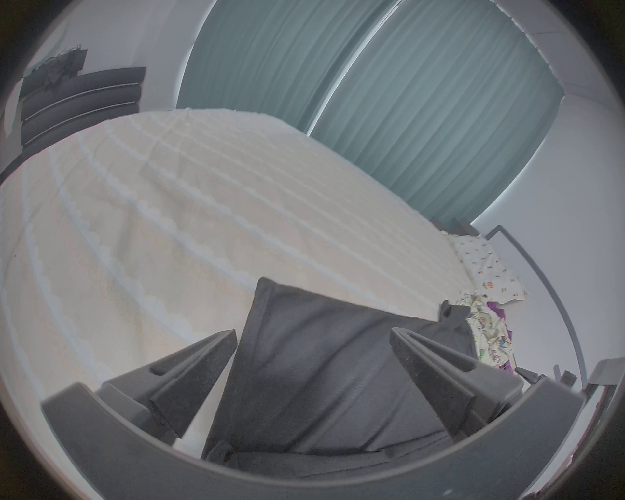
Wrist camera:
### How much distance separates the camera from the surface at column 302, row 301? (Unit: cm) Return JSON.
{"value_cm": 18.6}

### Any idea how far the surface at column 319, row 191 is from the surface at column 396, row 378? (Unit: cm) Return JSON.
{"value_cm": 41.9}

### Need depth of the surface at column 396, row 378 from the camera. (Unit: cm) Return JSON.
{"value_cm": 17.0}

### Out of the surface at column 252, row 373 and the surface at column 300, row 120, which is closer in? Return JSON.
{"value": "surface at column 252, row 373"}

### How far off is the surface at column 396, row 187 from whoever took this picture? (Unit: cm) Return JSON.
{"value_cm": 135.7}

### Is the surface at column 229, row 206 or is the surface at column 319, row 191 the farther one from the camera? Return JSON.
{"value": "surface at column 319, row 191"}

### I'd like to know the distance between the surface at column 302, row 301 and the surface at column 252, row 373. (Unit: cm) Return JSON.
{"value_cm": 9.1}

